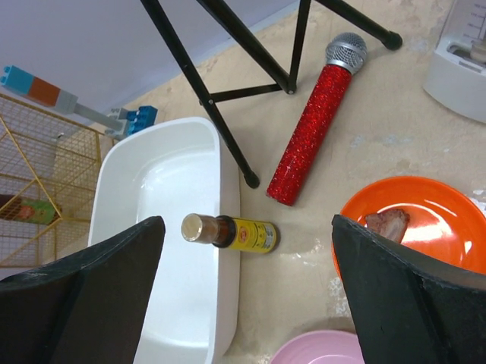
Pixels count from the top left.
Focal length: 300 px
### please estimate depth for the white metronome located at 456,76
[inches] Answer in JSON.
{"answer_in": 10.9}

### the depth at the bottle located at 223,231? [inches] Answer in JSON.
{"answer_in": 12.1}

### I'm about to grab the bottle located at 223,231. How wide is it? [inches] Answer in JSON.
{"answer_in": 1.2}

